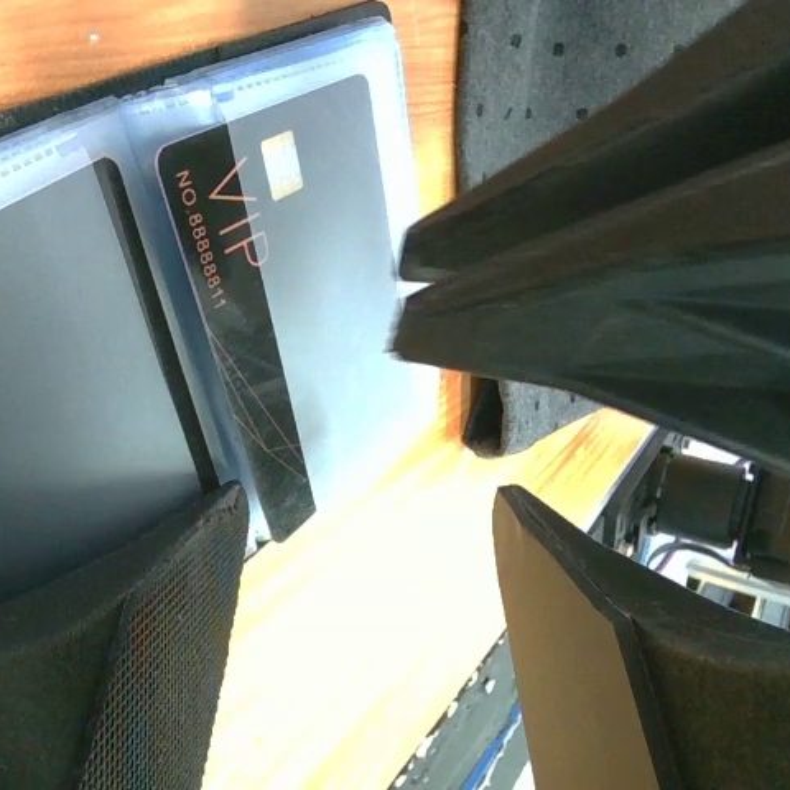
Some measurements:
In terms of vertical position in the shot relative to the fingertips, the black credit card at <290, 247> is further up.
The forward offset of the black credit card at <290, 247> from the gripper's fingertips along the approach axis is 3 cm.
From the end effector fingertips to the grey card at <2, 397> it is 7 cm.
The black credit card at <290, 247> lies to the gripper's left.
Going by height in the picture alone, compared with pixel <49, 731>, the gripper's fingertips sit higher.
